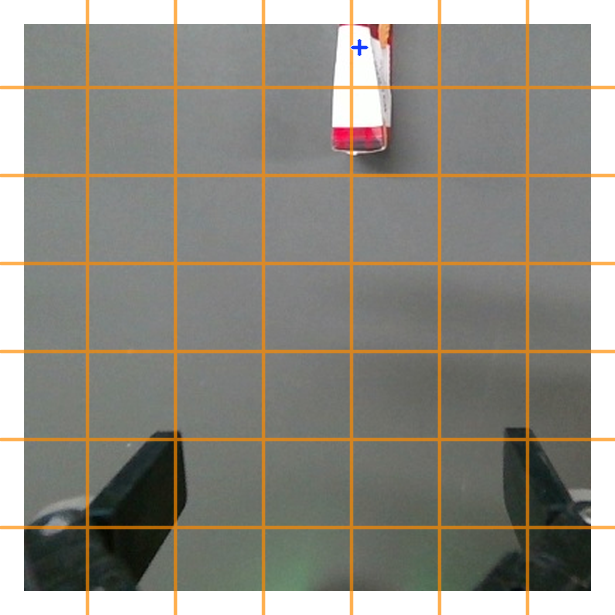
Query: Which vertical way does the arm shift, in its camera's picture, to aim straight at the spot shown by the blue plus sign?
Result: Should be up.
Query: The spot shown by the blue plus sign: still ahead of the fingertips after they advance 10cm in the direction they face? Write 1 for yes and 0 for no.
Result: 1
